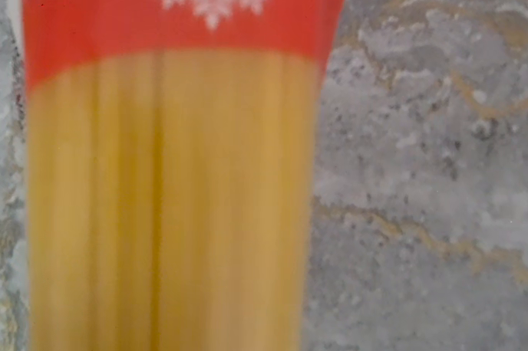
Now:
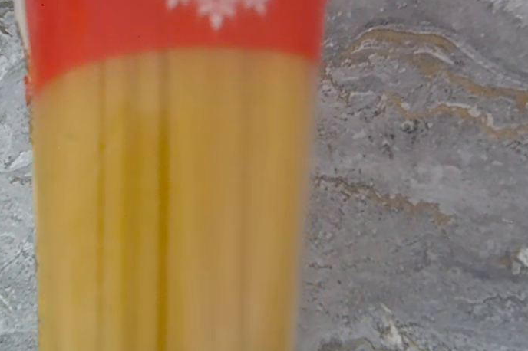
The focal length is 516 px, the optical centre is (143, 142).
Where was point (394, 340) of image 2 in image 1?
out of view
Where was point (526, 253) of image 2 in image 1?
out of view
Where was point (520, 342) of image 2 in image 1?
out of view
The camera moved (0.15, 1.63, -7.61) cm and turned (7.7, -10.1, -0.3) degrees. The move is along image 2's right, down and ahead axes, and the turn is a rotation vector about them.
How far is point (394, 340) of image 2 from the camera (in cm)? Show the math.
In image 1: out of view, so can't triangulate
Estimated depth ≈ 16.2 cm
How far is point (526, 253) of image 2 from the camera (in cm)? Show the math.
In image 1: out of view, so can't triangulate
Estimated depth ≈ 15.6 cm
